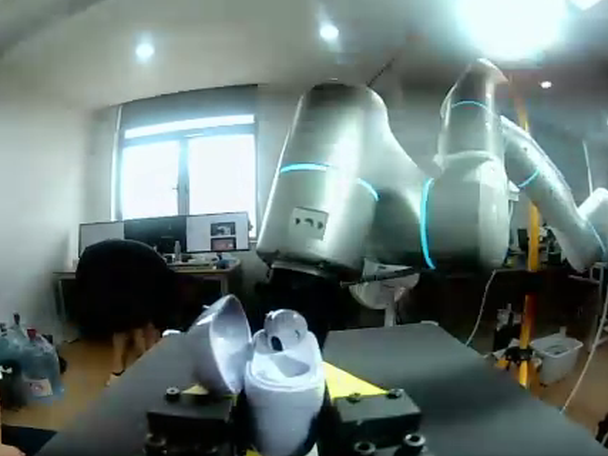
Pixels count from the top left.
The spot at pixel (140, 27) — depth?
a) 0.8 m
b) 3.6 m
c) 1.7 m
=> c) 1.7 m
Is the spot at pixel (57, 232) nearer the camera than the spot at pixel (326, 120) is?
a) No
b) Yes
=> a) No
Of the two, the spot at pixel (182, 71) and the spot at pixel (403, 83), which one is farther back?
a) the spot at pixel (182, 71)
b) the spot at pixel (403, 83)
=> b) the spot at pixel (403, 83)
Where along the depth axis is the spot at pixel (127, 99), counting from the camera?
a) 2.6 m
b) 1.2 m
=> a) 2.6 m
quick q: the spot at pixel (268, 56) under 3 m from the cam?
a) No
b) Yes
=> b) Yes
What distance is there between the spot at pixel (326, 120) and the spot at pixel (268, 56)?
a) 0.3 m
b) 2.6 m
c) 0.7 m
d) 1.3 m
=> b) 2.6 m
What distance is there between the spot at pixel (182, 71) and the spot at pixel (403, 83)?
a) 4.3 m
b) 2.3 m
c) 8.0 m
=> b) 2.3 m
